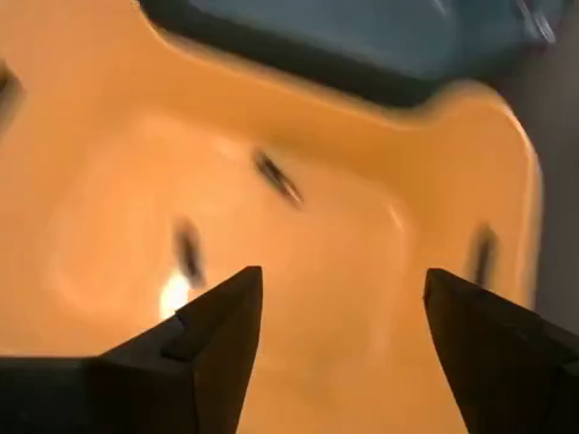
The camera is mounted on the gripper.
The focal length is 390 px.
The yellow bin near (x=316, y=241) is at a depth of 0.289 meters.
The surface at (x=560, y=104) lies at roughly 0.358 meters from the camera.
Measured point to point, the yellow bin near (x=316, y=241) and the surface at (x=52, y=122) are 0.191 meters apart.
